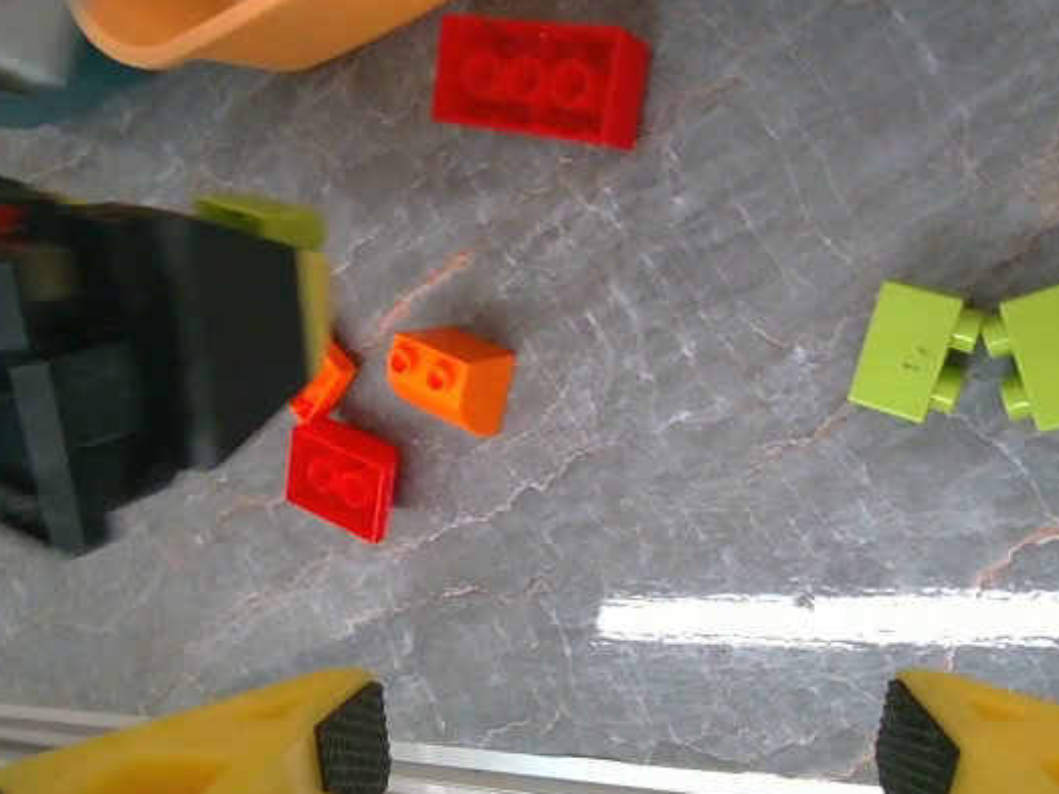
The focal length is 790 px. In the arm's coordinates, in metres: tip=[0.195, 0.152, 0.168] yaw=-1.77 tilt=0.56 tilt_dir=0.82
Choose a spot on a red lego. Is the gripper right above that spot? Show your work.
Red lego: pixel (510, 75)
Going straight down, the gripper lands at: (883, 446)
Gap right in the image: about -0.110 m
Gap up in the image: about 0.108 m
Image right, in the arm's axes = (cos(yaw), sin(yaw)) = (cos(-1.77), sin(-1.77)) = (-0.198, -0.980)
Image up, in the arm's axes = (-sin(yaw), cos(yaw)) = (0.980, -0.198)
Move = gap right * image right + gap up * image up = -0.110 * (-0.198, -0.980) + 0.108 * (0.980, -0.198) = (0.128, 0.086) m
New position = tip + move = (0.195, 0.152) + (0.128, 0.086) = (0.323, 0.238) m
Distance to move = sqrt(0.128^2 + 0.086^2) = 0.154 m
Lined up (within 0.02 m)? 0.154 >= 0.02, so no
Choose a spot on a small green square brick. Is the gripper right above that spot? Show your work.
Small green square brick: pixel (918, 324)
Going straight down, the gripper lands at: (883, 446)
Gap right in the image: about 0.012 m
Gap up in the image: about 0.037 m
Image right, in the arm's axes = (cos(yaw), sin(yaw)) = (cos(-1.77), sin(-1.77)) = (-0.198, -0.980)
Image up, in the arm's axes = (-sin(yaw), cos(yaw)) = (0.980, -0.198)
Move = gap right * image right + gap up * image up = 0.012 * (-0.198, -0.980) + 0.037 * (0.980, -0.198) = (0.034, -0.019) m
New position = tip + move = (0.195, 0.152) + (0.034, -0.019) = (0.229, 0.133) m
Distance to move = sqrt(0.034^2 + (-0.019)^2) = 0.039 m
Lined up (within 0.02 m)? 0.039 >= 0.02, so no
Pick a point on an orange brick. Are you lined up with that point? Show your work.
Orange brick: pixel (447, 372)
Going straight down, the gripper lands at: (883, 446)
Gap right in the image: about -0.131 m
Gap up in the image: about 0.017 m
Image right, in the arm's axes = (cos(yaw), sin(yaw)) = (cos(-1.77), sin(-1.77)) = (-0.198, -0.980)
Image up, in the arm's axes = (-sin(yaw), cos(yaw)) = (0.980, -0.198)
Move = gap right * image right + gap up * image up = -0.131 * (-0.198, -0.980) + 0.017 * (0.980, -0.198) = (0.043, 0.125) m
New position = tip + move = (0.195, 0.152) + (0.043, 0.125) = (0.238, 0.277) m
Distance to move = sqrt(0.043^2 + 0.125^2) = 0.132 m
Lined up (within 0.02 m)? 0.132 >= 0.02, so no
